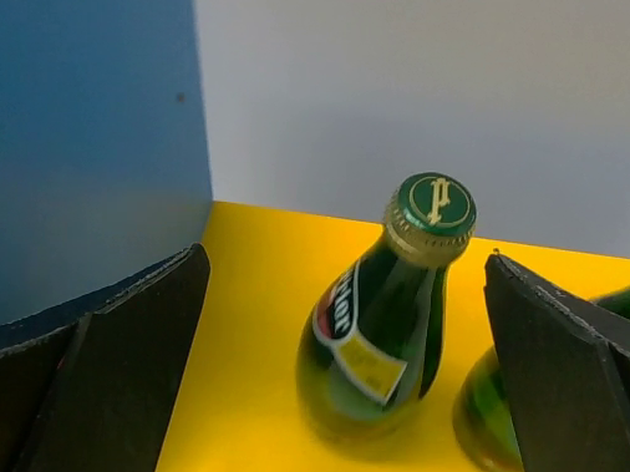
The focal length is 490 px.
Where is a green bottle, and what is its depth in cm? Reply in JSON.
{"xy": [372, 335], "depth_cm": 18.6}
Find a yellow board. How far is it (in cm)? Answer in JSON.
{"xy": [239, 443], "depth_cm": 26.8}
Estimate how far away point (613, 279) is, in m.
0.382
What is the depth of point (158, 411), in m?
0.116
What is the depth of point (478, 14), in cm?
35.5
